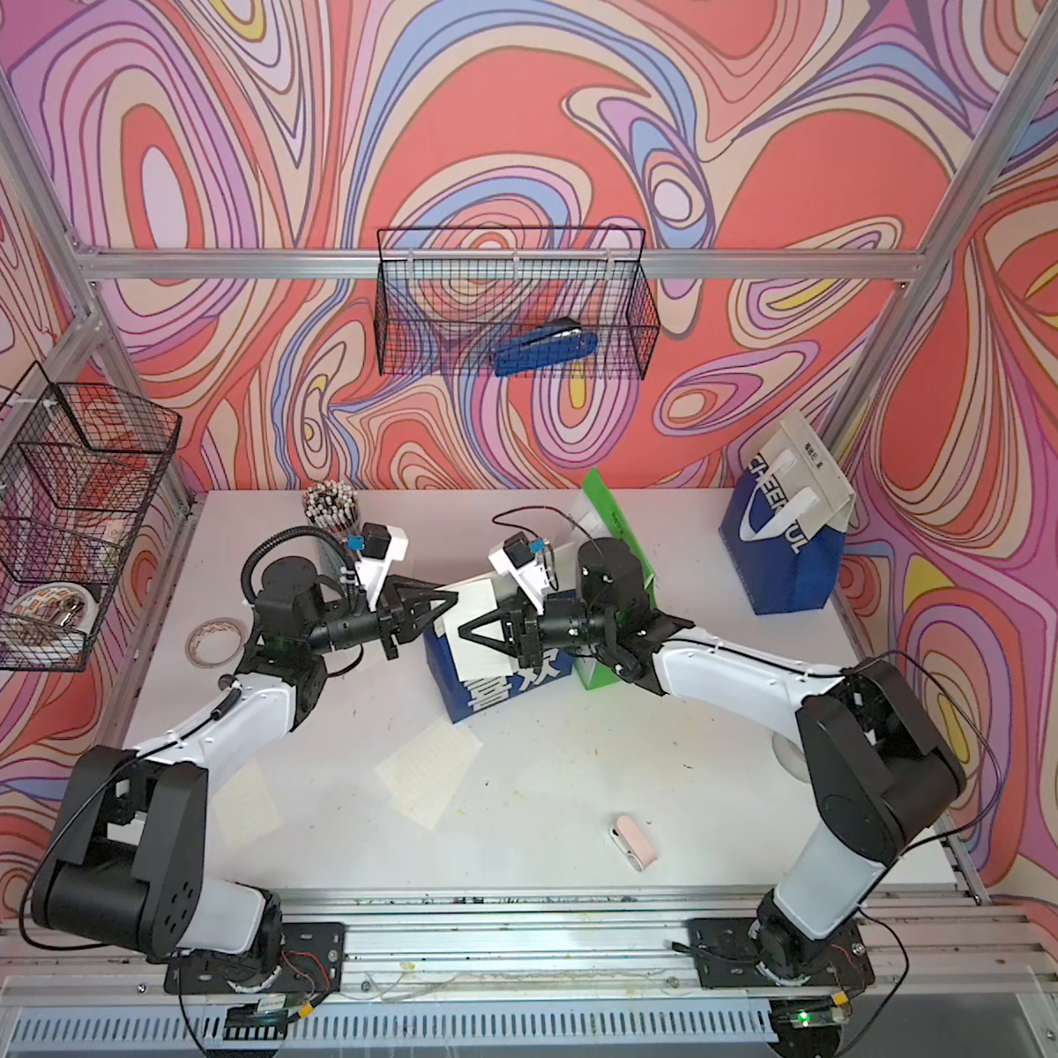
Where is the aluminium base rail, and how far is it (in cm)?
(523, 972), 74.3 cm
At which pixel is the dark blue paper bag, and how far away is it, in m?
(776, 558), 0.958 m
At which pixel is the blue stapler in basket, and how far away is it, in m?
(563, 339), 0.901 m
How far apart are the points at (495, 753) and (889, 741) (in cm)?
50.7
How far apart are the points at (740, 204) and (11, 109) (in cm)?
91.2
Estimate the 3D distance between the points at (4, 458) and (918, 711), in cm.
93.5
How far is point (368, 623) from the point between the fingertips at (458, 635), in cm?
12.5
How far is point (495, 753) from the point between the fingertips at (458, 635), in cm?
22.0
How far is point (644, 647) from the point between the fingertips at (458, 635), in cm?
23.2
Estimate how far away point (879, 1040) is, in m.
0.696
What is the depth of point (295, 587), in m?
0.656
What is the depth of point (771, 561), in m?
0.959
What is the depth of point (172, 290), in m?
0.953
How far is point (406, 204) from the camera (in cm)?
87.8
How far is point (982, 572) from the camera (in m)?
0.830
